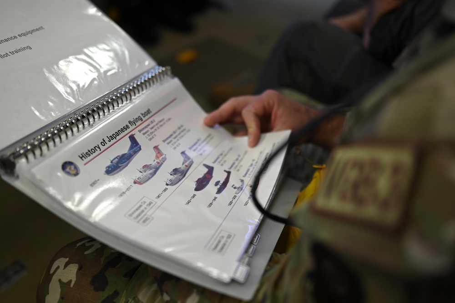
Q: Estimate the real-world distance between the clear plastic page cover at <165, 181> and point <230, 254>.
A: Roughly 10.8 centimeters
Q: Determine whether the clear plastic page cover at <165, 181> is located at a distance greater than 90 centimeters from the camera. Reply YES or NO.
A: NO
Q: Tell me which of point <230, 254> and point <6, 45> is more distant from the lens.
A: Point <6, 45>
Q: What's the spatial distance between point <6, 45> and point <66, 151>?
A: Roughly 14.6 centimeters
Q: Let me know the depth of point <66, 151>.
A: Roughly 36.1 centimeters
